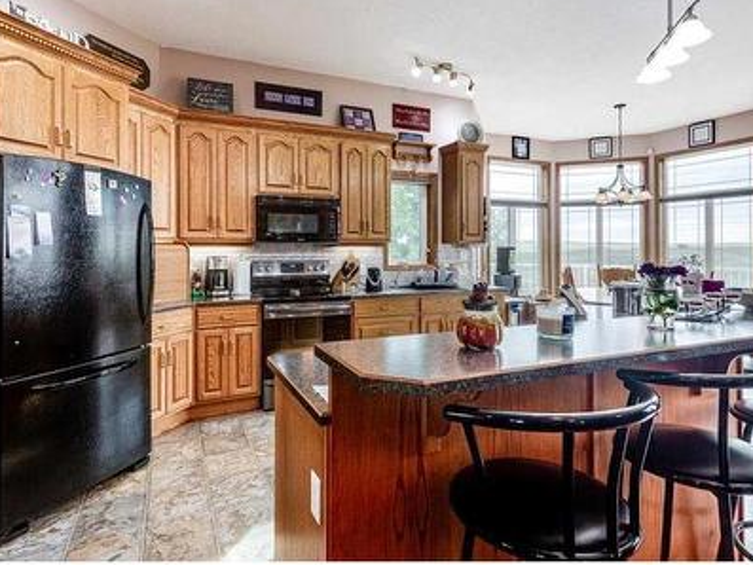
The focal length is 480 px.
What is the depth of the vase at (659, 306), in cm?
171.1
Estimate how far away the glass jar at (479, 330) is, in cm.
139.9
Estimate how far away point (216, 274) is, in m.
4.039
